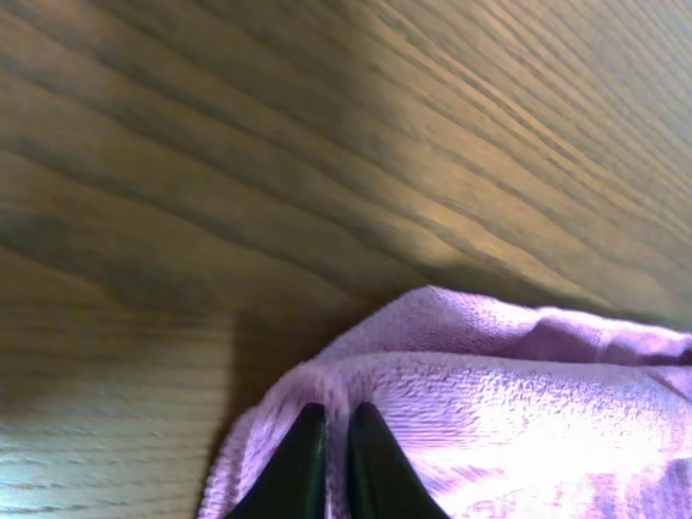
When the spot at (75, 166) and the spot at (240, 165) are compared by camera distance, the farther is the spot at (240, 165).
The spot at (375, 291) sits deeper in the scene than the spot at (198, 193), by 0.036 meters.
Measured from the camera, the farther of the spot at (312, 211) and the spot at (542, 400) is the spot at (542, 400).
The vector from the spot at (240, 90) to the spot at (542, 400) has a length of 0.134 meters.
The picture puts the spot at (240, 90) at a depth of 0.113 meters.
